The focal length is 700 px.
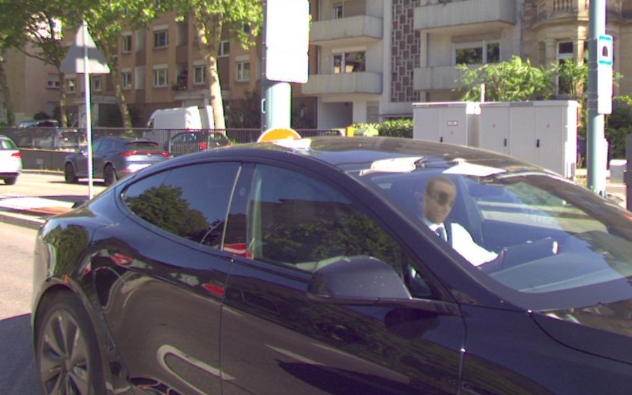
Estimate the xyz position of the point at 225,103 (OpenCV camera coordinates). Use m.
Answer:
(-5.59, -5.78, 44.59)

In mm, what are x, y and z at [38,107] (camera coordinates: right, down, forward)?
(-26776, -8698, 70236)

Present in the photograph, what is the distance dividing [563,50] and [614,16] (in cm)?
222

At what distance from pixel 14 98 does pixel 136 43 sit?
2355 cm

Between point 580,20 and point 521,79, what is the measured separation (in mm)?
3232

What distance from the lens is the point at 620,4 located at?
2544 centimetres

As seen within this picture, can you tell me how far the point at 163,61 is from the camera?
50500 millimetres

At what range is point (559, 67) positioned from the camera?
85.9ft

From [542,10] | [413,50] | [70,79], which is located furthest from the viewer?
[70,79]

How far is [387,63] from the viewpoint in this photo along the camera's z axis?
34487 mm

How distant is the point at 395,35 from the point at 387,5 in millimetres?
1539

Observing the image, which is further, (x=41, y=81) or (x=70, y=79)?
(x=41, y=81)

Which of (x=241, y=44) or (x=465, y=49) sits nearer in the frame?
(x=465, y=49)

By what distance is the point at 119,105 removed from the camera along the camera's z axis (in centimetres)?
5291

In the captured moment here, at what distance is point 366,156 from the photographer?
342 centimetres

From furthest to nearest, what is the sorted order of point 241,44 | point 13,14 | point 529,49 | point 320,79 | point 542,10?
point 241,44 > point 13,14 > point 320,79 > point 529,49 > point 542,10

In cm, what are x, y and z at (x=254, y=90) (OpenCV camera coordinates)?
(-347, -601, 4034)

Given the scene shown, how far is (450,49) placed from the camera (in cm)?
3191

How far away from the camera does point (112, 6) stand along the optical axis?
29351 mm

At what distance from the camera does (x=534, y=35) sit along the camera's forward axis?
93.0 ft

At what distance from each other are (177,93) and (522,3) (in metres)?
24.5

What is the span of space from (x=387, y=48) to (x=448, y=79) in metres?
5.13

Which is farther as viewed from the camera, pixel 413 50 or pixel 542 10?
pixel 413 50
